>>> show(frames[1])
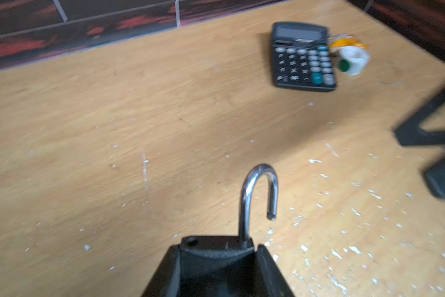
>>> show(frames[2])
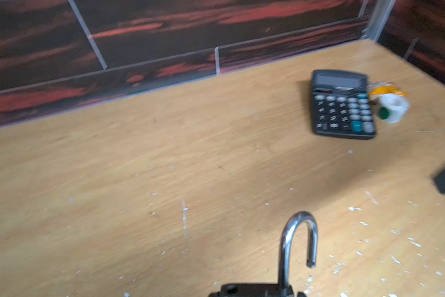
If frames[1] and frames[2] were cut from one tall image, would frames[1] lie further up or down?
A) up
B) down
B) down
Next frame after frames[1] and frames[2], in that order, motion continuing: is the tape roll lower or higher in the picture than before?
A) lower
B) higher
A) lower
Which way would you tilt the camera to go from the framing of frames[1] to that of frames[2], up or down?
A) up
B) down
A) up
